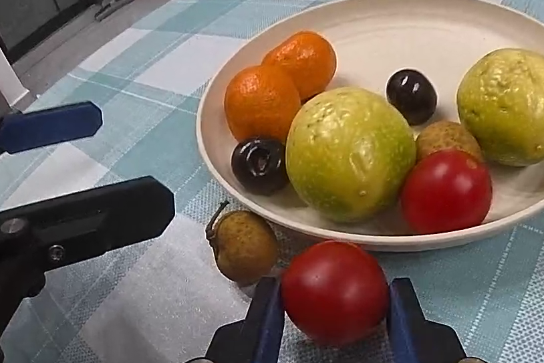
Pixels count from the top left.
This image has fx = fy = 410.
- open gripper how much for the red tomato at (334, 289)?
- 3.0 centimetres
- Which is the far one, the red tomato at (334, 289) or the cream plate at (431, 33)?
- the cream plate
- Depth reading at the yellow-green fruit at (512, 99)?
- 14.6 centimetres
